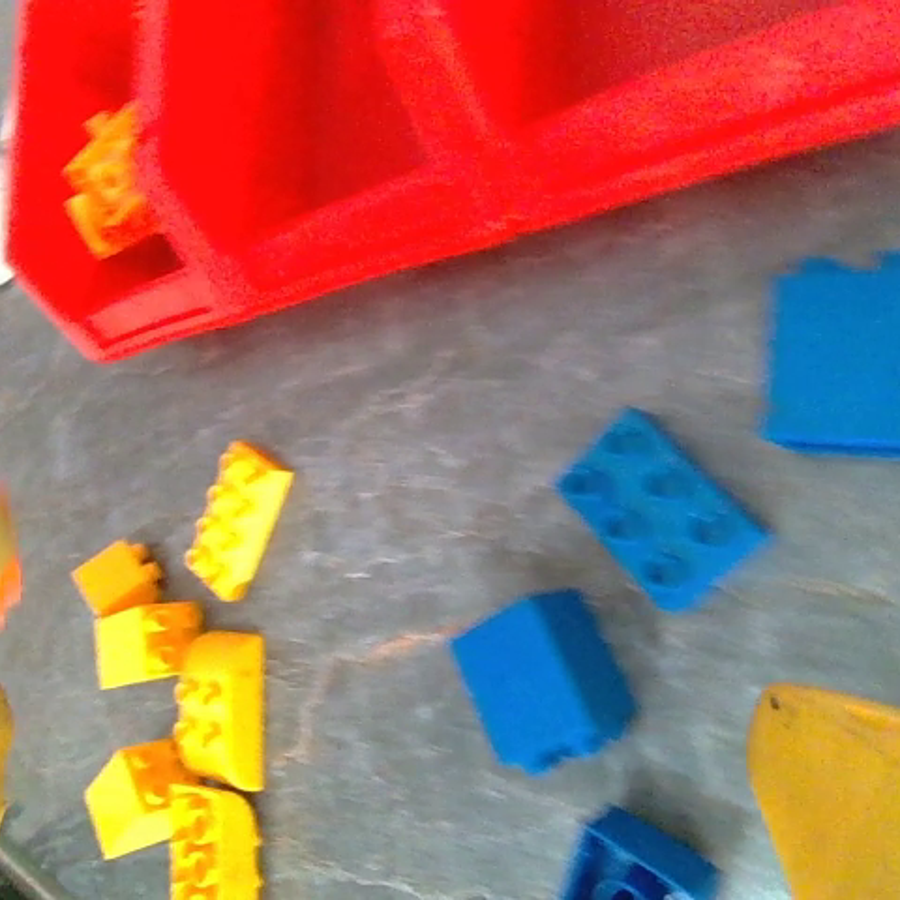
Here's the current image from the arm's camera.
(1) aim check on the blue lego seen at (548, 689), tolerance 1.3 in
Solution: nope
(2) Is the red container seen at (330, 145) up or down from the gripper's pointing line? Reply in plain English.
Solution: In the gripper's own frame, the vertical direction toward the red container seen at (330, 145) is up.
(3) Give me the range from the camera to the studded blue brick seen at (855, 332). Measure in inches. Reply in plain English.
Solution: 6 in or so.
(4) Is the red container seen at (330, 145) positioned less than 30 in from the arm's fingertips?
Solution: yep
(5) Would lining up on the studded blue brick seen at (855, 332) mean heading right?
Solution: yep
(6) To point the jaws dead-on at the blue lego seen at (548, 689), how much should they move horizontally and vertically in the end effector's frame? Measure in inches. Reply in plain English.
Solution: To center the blue lego seen at (548, 689) on the tool axis, the gripper moves 2 in to the right and 3 in down.
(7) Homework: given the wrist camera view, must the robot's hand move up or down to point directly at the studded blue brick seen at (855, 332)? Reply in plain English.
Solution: Head up to aim at the studded blue brick seen at (855, 332).
